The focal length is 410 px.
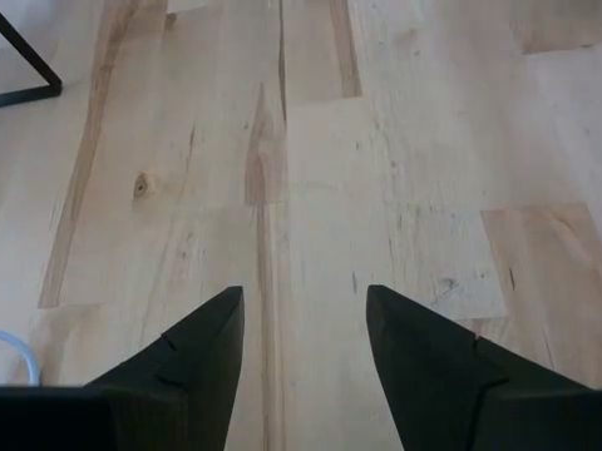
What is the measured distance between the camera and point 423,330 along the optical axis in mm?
80

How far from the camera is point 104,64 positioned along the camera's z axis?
0.912 ft

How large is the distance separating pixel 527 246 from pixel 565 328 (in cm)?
3.6

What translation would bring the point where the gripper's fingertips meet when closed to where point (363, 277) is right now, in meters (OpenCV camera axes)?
(0.025, 0.003, 0.072)

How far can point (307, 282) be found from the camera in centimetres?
18.4

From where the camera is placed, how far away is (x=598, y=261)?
173mm

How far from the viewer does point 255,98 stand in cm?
24.2

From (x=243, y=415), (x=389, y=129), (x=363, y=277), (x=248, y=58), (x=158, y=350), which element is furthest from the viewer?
(x=248, y=58)

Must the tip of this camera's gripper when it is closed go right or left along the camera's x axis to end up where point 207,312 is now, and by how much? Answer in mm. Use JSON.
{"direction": "left", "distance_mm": 22}

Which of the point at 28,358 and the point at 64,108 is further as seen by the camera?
the point at 64,108

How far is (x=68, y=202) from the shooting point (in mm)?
225

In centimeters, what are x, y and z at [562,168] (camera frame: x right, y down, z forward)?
(11.9, -2.6, 19.4)

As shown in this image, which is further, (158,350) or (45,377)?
(45,377)

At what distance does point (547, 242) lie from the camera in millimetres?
179

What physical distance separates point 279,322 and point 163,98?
0.165 meters

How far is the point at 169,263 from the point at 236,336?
0.398 ft

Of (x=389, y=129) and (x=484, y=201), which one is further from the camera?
(x=389, y=129)

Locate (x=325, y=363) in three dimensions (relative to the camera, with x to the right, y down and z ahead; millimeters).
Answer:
(10, 57, 167)

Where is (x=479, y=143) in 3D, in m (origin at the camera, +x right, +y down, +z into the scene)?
(0.088, -0.040, 0.207)

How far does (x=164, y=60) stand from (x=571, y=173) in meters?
0.245

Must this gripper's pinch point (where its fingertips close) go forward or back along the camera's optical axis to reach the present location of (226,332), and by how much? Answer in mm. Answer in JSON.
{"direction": "back", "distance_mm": 32}

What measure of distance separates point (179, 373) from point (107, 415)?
2.7cm

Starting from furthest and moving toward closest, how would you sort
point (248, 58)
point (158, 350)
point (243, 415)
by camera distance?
point (248, 58)
point (243, 415)
point (158, 350)

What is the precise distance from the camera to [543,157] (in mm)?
199

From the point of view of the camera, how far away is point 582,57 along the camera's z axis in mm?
223

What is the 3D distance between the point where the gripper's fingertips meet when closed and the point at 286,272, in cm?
7.9

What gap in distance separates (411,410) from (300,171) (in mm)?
148
